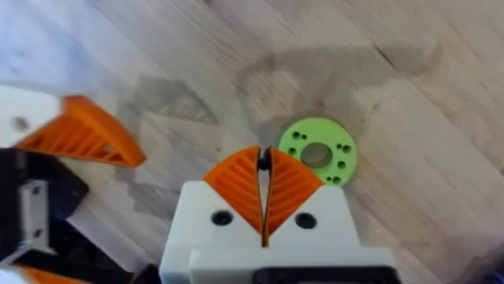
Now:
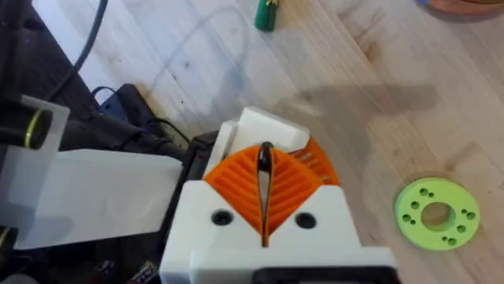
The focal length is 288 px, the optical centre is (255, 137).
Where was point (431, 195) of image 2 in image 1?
[304, 137]
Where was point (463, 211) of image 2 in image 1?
[338, 145]
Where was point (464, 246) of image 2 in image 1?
[350, 182]
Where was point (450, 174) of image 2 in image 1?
[322, 111]
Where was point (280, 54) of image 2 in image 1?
[115, 18]
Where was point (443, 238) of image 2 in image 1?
[328, 179]
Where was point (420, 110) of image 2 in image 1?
[275, 47]
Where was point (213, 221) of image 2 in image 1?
on the gripper
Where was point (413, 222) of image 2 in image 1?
hidden
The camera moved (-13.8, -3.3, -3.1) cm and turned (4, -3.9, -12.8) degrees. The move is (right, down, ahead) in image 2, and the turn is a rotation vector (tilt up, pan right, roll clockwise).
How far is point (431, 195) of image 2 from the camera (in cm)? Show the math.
Match in image 1: (304, 137)
Lens distortion: small
Corrected for the turn = (304, 137) rotated by (-4, 3.9, 12.8) degrees = (321, 170)
Shift in x = 321 - 431 = -110 px
Pixels from centre = 321 - 255 = 66 px
Depth = (focal length * move right - pixels from centre * move ahead) / shift = (288 * (-13.8) - 66 * (-3.1)) / (-110) = (-3974.4 - (-204.6)) / (-110) = -3769.8 / (-110) = 34.3 cm
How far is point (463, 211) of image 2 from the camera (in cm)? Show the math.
Match in image 1: (338, 145)
Lens distortion: small
Corrected for the turn = (338, 145) rotated by (-4, 3.9, 12.8) degrees = (354, 186)
Shift in x = 354 - 463 = -109 px
Pixels from centre = 354 - 255 = 99 px
Depth = (focal length * move right - pixels from centre * move ahead) / shift = (288 * (-13.8) - 99 * (-3.1)) / (-109) = (-3974.4 - (-306.9)) / (-109) = -3667.5 / (-109) = 33.6 cm
